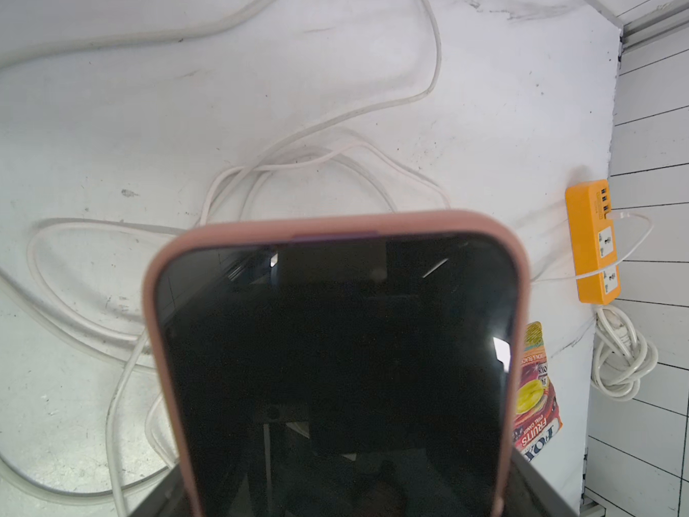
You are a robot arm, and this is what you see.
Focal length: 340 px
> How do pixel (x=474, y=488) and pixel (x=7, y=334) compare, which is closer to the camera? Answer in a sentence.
Pixel (x=474, y=488) is in front.
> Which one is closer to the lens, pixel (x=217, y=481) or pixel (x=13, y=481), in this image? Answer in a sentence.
Pixel (x=217, y=481) is the nearer one.
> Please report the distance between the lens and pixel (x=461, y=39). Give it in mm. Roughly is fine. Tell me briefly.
Approximately 377 mm.
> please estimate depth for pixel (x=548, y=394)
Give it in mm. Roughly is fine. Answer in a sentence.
Its depth is about 446 mm.
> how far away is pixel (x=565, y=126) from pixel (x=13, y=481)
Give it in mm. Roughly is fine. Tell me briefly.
About 660 mm, straight-line.
